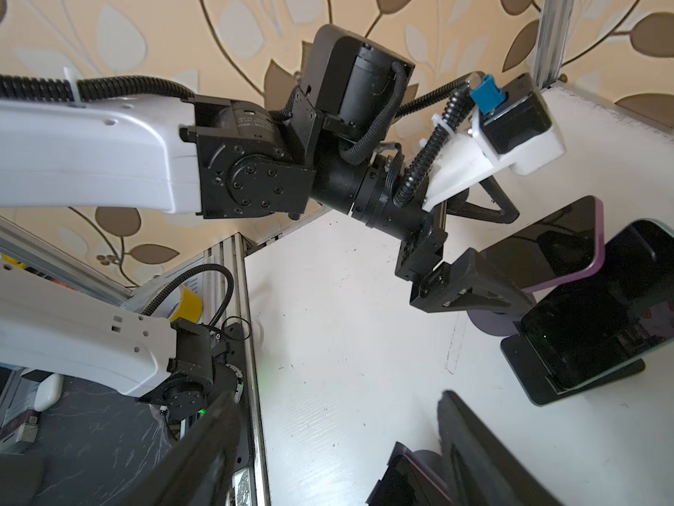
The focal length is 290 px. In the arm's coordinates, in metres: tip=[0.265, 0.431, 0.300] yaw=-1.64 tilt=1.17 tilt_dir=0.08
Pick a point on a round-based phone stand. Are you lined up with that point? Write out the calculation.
Round-based phone stand: pixel (490, 321)
Going straight down, the gripper lands at: (417, 463)
Gap right in the picture ≈ 0.106 m
Gap up in the picture ≈ 0.138 m
Picture right, in the arm's axes = (cos(yaw), sin(yaw)) = (cos(-1.64), sin(-1.64)) = (-0.069, -0.998)
Picture up, in the arm's axes = (-sin(yaw), cos(yaw)) = (0.998, -0.069)
Move = gap right × picture right + gap up × picture up = 0.106 × (-0.069, -0.998) + 0.138 × (0.998, -0.069) = (0.130, -0.115) m
Goal = tip + move = (0.265, 0.431) + (0.130, -0.115) = (0.395, 0.316) m
Distance to move = √(0.130² + (-0.115)²) = 0.174 m
Lined up (within 0.02 m)? 0.174 ≥ 0.02, so no
